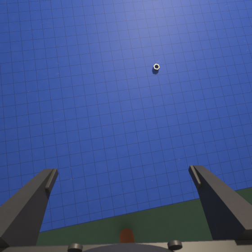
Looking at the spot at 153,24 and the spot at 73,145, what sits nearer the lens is the spot at 73,145.
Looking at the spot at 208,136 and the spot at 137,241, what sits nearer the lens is the spot at 208,136.
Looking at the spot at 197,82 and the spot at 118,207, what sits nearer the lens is the spot at 118,207.
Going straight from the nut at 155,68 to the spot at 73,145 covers 0.18m.
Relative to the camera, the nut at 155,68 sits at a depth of 0.25m.
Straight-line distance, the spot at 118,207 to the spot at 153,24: 0.31m.
